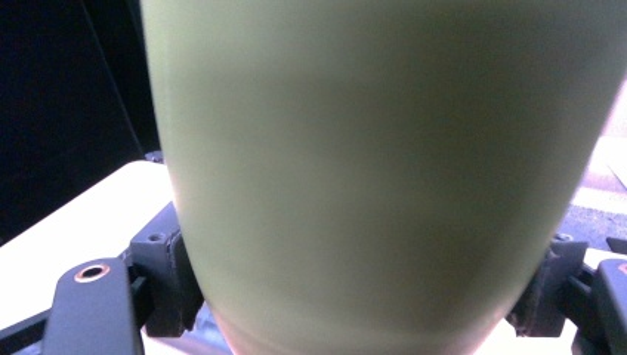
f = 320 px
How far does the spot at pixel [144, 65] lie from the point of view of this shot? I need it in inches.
~50.9 inches.
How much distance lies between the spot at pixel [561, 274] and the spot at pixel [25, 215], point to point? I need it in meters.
~1.367 meters.
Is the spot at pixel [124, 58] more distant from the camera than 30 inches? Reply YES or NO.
YES.
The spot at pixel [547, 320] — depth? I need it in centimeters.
~7.5 centimeters.
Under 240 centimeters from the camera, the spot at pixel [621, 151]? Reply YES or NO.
YES.
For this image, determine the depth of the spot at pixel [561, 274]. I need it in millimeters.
~70 millimeters.
